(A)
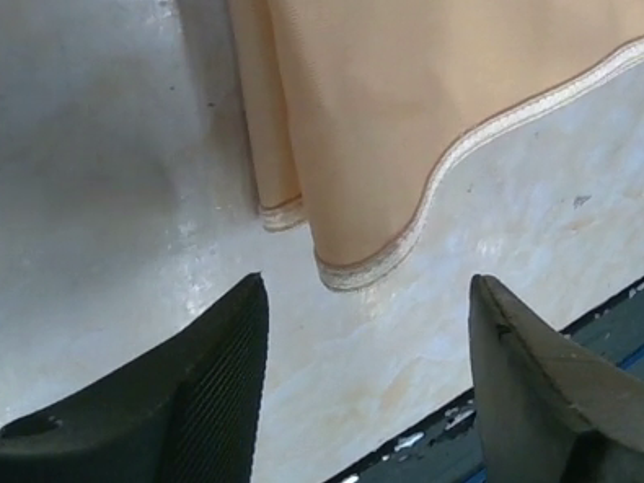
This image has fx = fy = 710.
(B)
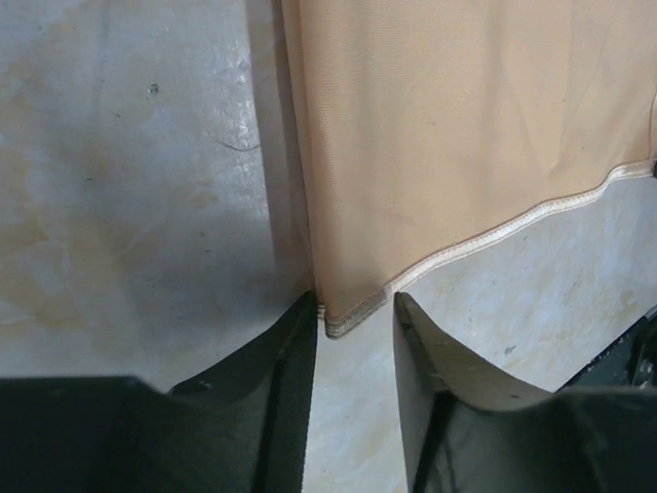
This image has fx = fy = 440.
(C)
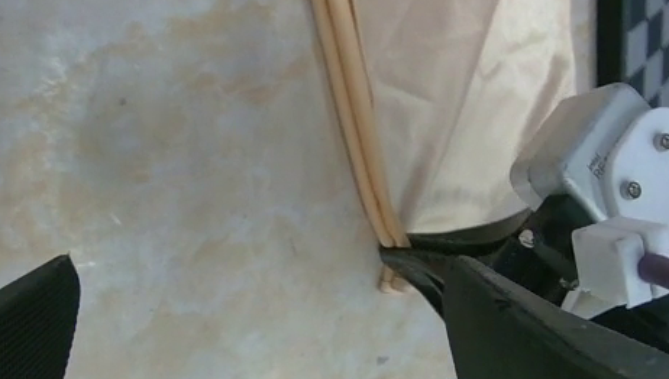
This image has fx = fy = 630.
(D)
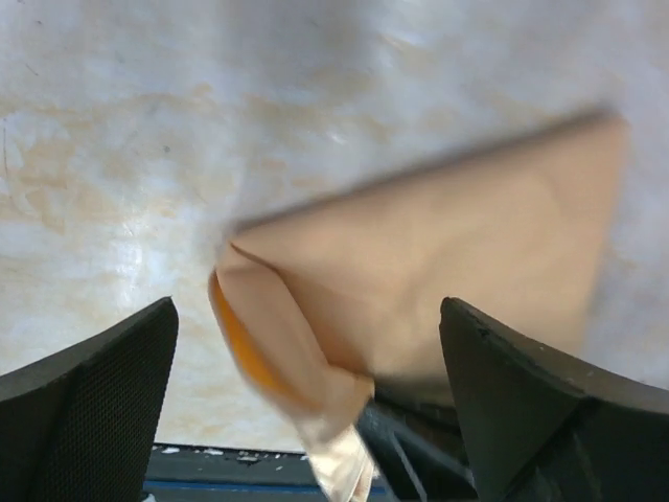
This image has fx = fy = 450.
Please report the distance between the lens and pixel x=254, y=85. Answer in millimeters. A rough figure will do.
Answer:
143 millimetres
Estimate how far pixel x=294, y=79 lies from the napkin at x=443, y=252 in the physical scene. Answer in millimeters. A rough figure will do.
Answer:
108 millimetres
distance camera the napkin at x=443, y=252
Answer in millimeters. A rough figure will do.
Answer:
212 millimetres
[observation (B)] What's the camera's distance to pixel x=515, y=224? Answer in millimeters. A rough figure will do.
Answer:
208 millimetres
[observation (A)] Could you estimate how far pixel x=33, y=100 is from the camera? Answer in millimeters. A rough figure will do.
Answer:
124 millimetres
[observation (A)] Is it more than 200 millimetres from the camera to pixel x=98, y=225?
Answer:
No
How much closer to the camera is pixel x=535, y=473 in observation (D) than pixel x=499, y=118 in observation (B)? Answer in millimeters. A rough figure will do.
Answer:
88 millimetres
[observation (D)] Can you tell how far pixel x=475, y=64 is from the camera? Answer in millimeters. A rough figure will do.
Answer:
149 millimetres
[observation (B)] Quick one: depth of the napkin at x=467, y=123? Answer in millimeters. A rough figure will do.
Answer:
166 millimetres
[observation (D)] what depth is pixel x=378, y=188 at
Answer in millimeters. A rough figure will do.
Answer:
180 millimetres
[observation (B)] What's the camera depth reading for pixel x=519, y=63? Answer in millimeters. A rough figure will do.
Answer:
173 millimetres
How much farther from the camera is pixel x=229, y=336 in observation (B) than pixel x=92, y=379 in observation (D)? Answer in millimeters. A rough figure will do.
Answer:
52 millimetres
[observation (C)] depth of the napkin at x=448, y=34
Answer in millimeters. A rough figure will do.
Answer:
359 millimetres
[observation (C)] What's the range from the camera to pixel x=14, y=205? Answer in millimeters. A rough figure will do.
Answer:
194 millimetres
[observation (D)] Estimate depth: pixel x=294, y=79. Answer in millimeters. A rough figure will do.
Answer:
143 millimetres
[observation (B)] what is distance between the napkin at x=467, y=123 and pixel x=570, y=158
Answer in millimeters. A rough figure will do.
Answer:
86 millimetres
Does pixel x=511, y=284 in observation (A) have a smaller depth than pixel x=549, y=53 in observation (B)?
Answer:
No
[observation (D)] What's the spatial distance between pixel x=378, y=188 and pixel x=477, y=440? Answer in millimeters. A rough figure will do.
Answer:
99 millimetres
